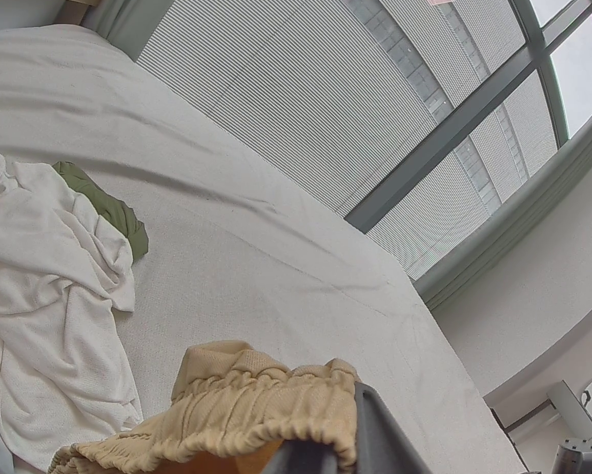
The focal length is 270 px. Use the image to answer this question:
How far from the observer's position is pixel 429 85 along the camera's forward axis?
44.89 inches

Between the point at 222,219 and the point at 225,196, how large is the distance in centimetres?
8.4

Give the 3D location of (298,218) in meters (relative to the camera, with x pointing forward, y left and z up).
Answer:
(0.845, -0.007, 0.060)

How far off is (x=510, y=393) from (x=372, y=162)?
6.941ft

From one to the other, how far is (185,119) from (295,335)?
0.726 meters

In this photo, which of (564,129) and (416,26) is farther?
(564,129)

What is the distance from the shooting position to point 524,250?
148.7cm

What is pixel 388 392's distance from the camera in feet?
1.496

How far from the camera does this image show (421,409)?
476 millimetres

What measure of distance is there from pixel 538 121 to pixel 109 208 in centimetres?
211.6

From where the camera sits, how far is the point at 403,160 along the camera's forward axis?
1.368 metres

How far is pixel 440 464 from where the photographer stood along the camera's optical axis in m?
0.354

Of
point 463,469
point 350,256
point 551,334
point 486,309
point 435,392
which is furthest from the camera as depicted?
point 486,309

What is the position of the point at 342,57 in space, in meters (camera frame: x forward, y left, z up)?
(1.030, -0.182, 0.796)

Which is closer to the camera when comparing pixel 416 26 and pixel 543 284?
pixel 416 26

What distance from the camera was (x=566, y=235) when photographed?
4.176 ft

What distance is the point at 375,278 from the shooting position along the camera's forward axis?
0.953 meters

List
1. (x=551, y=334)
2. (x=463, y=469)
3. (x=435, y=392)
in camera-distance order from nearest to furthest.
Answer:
(x=463, y=469) < (x=435, y=392) < (x=551, y=334)

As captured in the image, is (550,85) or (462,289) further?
(462,289)

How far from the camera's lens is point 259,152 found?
121.7cm

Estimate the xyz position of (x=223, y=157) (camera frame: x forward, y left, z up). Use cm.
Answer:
(78.1, 22.2, 23.9)

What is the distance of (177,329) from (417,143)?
1.455 metres

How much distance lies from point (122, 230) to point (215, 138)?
0.640m
